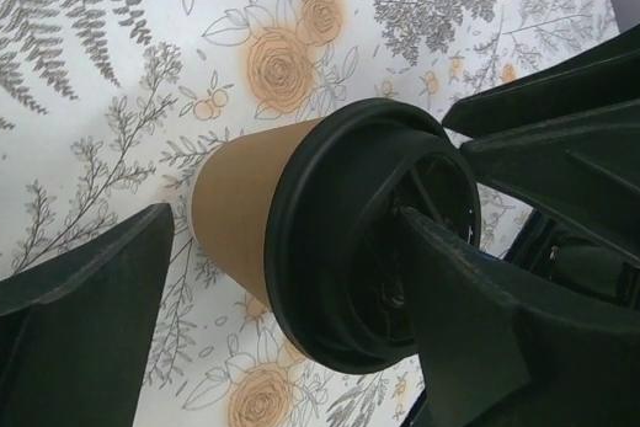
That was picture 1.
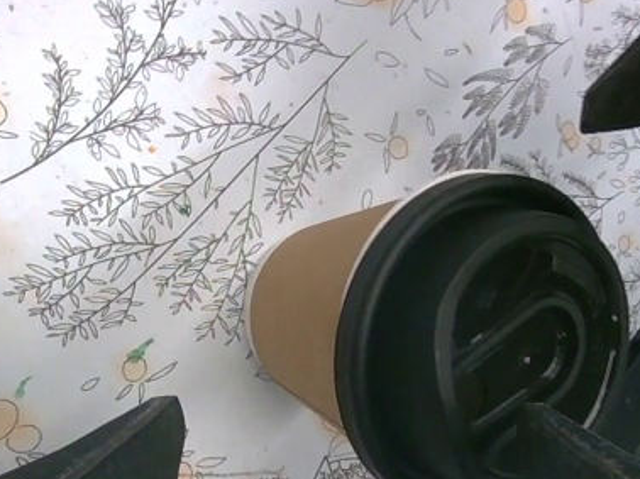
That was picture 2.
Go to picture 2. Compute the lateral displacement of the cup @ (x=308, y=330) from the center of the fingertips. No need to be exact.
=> Left by 10 millimeters
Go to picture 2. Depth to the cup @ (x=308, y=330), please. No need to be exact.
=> 170 millimeters
